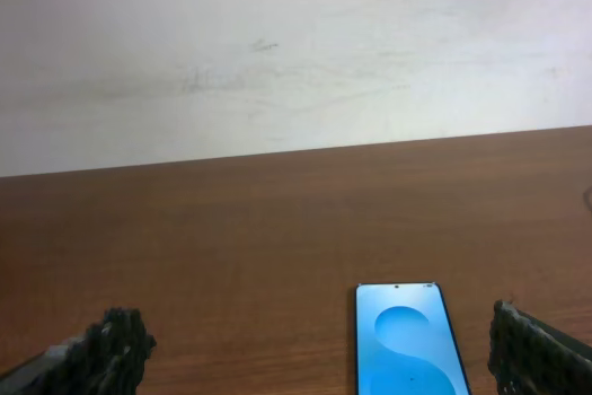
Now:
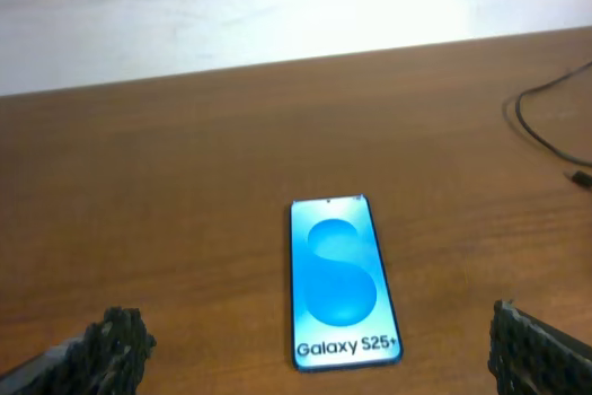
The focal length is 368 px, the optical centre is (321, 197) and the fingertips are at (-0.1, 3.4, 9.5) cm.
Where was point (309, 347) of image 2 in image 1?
out of view
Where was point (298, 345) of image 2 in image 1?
out of view
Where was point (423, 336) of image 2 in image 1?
out of view
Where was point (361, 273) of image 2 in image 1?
[436, 373]
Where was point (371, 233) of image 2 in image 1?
[446, 325]
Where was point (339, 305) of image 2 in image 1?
out of view
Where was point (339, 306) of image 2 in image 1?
out of view
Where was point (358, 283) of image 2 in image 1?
[433, 383]
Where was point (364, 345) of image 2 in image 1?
out of view
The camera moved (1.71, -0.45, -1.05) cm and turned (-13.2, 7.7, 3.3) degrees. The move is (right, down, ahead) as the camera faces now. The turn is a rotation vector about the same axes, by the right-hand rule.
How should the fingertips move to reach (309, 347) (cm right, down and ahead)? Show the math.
Match in image 1: out of view, so can't triangulate
Depth by eye ≈ 25.0 cm
Right of the camera = (x − centre x) × depth ÷ focal length = (309 − 321) × 25.0 ÷ 368 = -0.8 cm
Down from the camera = (y − centre y) × depth ÷ focal length = (347 − 197) × 25.0 ÷ 368 = 10.2 cm
Offset = (right, down, depth) − fingertips = (-0.8, 10.2, 25.0) − (-0.1, 3.4, 9.5) = (-0.7, 6.8, 15.5) cm
If I closed now, would that point be between the fingertips? no
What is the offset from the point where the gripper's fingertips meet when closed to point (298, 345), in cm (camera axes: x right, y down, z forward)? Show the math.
Match in image 1: out of view, so can't triangulate
Depth by eye ≈ 25.1 cm
Right of the camera = (x − centre x) × depth ÷ focal length = (298 − 321) × 25.1 ÷ 368 = -1.6 cm
Down from the camera = (y − centre y) × depth ÷ focal length = (345 − 197) × 25.1 ÷ 368 = 10.1 cm
Offset = (right, down, depth) − fingertips = (-1.6, 10.1, 25.1) − (-0.1, 3.4, 9.5) = (-1.5, 6.7, 15.6) cm
If I closed now, would that point be between the fingertips? no
